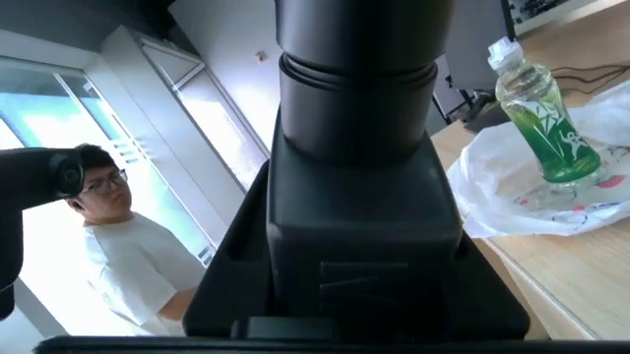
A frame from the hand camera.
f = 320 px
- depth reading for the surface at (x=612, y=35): 70 centimetres
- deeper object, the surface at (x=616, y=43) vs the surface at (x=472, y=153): the surface at (x=616, y=43)
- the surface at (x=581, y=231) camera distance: 32 centimetres
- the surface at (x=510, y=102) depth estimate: 44 centimetres
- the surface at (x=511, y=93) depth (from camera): 44 centimetres
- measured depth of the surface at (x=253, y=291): 7 centimetres
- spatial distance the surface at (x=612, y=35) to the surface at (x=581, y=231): 65 centimetres
